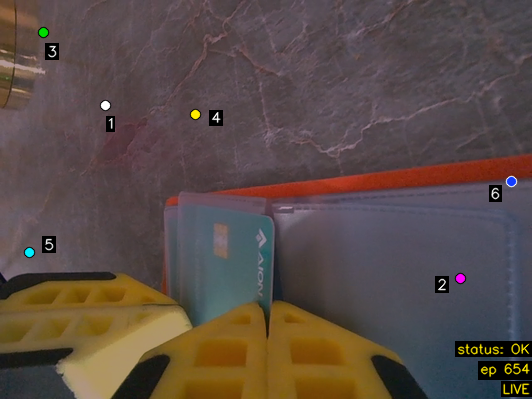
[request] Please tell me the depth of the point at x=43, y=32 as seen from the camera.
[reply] 0.28 meters
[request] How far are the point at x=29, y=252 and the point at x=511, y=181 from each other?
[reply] 0.39 meters
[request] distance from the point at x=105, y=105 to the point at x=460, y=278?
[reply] 0.20 meters
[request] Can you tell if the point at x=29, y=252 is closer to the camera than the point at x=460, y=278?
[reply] No
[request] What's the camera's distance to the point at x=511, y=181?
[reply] 0.06 meters
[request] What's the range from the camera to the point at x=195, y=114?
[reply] 0.14 meters
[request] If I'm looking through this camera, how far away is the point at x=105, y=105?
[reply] 0.20 meters
